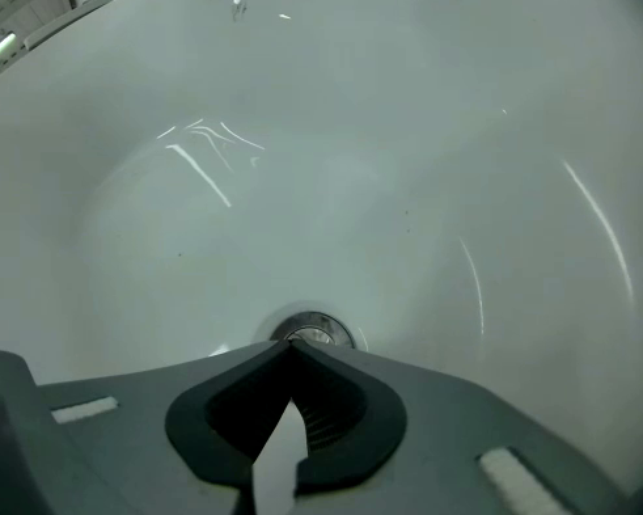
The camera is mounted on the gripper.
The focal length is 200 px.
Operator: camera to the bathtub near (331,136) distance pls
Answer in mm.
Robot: Around 213 millimeters
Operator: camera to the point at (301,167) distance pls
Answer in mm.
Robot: Around 224 millimeters
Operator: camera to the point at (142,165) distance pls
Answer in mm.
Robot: Around 329 millimeters
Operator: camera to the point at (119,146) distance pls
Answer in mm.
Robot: Around 342 millimeters
